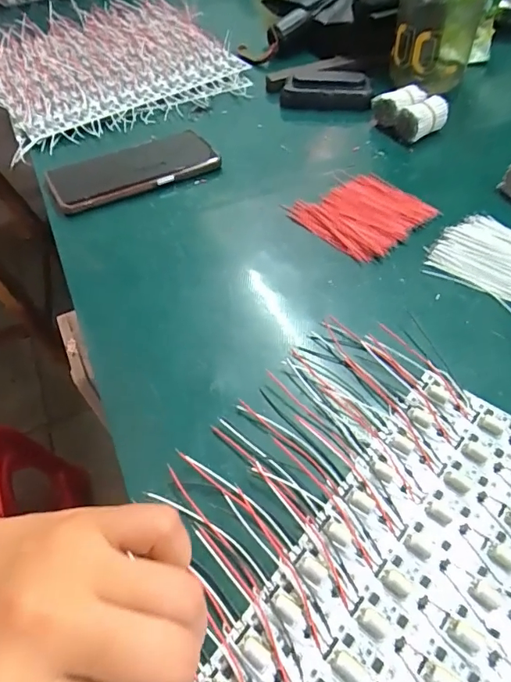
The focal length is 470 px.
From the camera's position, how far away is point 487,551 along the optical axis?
0.242m

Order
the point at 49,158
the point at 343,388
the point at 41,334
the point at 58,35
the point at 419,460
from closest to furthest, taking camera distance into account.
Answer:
the point at 419,460 → the point at 343,388 → the point at 49,158 → the point at 58,35 → the point at 41,334

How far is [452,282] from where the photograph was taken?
1.193 ft

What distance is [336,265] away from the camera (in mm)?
385

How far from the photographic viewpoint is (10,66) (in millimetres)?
603

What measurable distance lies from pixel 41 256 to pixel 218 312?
1.429 meters

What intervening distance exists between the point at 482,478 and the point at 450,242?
199mm

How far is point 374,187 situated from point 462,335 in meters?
0.173

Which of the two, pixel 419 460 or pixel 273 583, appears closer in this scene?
pixel 273 583

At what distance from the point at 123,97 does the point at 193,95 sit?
0.082 metres

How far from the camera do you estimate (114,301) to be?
36.8cm

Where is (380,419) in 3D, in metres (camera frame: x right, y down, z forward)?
(0.077, 0.049, 0.292)

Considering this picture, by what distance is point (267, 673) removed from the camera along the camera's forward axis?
0.696ft

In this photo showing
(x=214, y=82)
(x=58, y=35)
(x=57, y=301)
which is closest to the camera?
(x=214, y=82)

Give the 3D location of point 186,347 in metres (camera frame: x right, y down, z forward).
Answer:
(-0.049, 0.005, 0.332)

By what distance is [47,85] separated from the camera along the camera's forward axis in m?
0.570

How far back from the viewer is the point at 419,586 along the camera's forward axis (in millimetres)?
234

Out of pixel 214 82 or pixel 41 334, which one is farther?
pixel 41 334

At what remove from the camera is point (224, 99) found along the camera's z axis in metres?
0.566

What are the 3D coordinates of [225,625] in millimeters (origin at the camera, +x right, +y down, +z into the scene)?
(-14, 134, 222)

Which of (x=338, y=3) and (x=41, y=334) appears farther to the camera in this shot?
(x=41, y=334)

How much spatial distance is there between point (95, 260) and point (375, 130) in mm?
326

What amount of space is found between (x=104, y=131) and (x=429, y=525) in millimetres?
507
